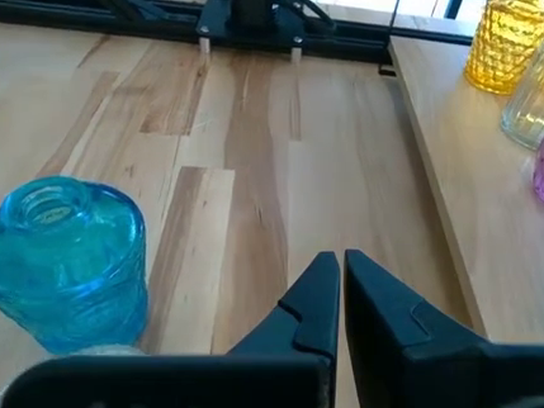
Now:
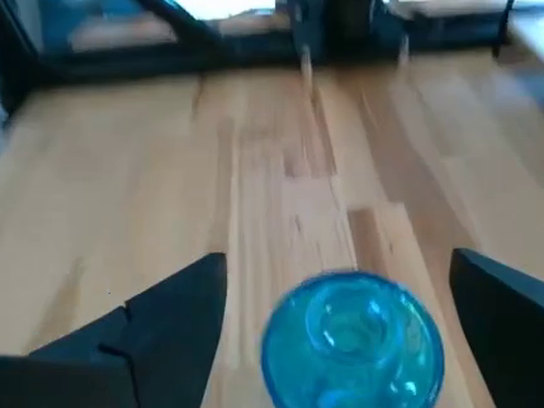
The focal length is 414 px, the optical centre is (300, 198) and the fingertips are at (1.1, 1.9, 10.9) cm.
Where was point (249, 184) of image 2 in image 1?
[104, 129]
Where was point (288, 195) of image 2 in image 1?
[135, 144]
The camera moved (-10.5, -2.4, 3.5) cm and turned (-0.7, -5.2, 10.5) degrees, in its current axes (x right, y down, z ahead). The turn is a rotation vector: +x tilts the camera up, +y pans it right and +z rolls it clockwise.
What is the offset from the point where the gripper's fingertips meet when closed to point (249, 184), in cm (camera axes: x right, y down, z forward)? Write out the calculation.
In image 1: (104, 129)
Lens distortion: small
With the camera's turn undone = (104, 129) rotated by (0.7, 5.2, -10.5) degrees = (139, 159)
Shift in x = 139 - 249 = -110 px
Pixels from centre = 139 - 300 = -161 px
Depth = (focal length * move right - pixels from centre * move ahead) / shift = (414 * (-10.5) - (-161) * 3.5) / (-110) = (-4347 - (-563.5)) / (-110) = -3783.5 / (-110) = 34.4 cm
Right of the camera = (x - centre x) * depth / focal length = (249 - 300) * 34.4 / 414 = -4.2 cm
Down from the camera = (y - centre y) * depth / focal length = (184 - 198) * 34.4 / 414 = -1.2 cm
From the fingertips = (right, down, depth) - fingertips = (-4.2, -1.2, 34.4) - (1.1, 1.9, 10.9) = (-5.3, -3.1, 23.5) cm
Between the fingers? no
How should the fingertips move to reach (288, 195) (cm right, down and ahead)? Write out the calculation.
In image 1: (135, 144)
Lens distortion: small
With the camera's turn undone = (135, 144) rotated by (0.7, 5.2, -10.5) degrees = (170, 167)
Shift in x = 170 - 288 = -118 px
Pixels from centre = 170 - 300 = -130 px
Depth = (focal length * move right - pixels from centre * move ahead) / shift = (414 * (-10.5) - (-130) * 3.5) / (-118) = (-4347 - (-455)) / (-118) = -3892 / (-118) = 33.0 cm
Right of the camera = (x - centre x) * depth / focal length = (288 - 300) * 33.0 / 414 = -1.0 cm
Down from the camera = (y - centre y) * depth / focal length = (195 - 198) * 33.0 / 414 = -0.2 cm
From the fingertips = (right, down, depth) - fingertips = (-1.0, -0.2, 33.0) - (1.1, 1.9, 10.9) = (-2.1, -2.1, 22.1) cm
Between the fingers? no
